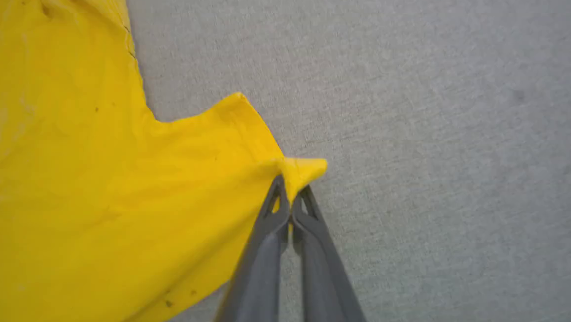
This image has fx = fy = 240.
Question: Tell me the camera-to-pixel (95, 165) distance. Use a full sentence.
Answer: The depth of pixel (95, 165) is 0.162 metres.

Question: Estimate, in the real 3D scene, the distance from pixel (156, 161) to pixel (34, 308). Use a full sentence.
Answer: The direct distance between pixel (156, 161) and pixel (34, 308) works out to 0.116 metres.

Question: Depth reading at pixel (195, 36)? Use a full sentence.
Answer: Pixel (195, 36) is at a depth of 0.189 metres.

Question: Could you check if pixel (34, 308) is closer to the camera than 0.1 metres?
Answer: No

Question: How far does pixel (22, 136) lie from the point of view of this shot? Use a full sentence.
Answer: From the lens, pixel (22, 136) is about 0.170 metres away.

